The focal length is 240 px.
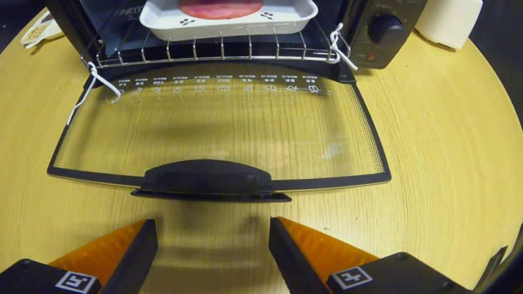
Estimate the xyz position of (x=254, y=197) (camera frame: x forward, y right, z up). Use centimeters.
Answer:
(20.1, -0.4, -4.9)

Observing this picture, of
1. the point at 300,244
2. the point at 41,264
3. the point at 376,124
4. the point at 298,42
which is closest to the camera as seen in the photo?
the point at 41,264

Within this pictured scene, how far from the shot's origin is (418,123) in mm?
243

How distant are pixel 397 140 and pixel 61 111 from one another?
40.4 cm

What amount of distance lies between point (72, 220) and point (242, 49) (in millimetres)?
257

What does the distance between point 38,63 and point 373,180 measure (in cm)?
53.3

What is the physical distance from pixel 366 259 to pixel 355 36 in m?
0.21

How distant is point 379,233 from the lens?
193 mm

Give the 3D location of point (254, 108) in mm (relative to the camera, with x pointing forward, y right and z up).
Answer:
(239, -7, 44)

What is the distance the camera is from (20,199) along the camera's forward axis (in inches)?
6.92

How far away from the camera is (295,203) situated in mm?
205

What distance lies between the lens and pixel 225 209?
202mm

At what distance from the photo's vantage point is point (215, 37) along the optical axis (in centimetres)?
18.4

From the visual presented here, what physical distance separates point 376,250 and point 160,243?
19.4cm

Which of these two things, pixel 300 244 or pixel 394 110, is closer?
pixel 300 244

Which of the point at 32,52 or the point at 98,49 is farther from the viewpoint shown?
the point at 32,52

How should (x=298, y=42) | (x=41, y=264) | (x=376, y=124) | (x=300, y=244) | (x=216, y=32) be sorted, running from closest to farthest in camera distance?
(x=41, y=264), (x=300, y=244), (x=216, y=32), (x=298, y=42), (x=376, y=124)

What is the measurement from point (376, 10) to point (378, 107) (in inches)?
4.89

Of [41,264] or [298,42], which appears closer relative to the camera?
[41,264]

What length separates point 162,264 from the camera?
0.18 metres

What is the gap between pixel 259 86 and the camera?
250 millimetres

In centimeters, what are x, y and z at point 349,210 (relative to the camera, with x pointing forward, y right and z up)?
(20.3, 8.1, -6.6)

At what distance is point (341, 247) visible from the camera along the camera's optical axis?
115 mm
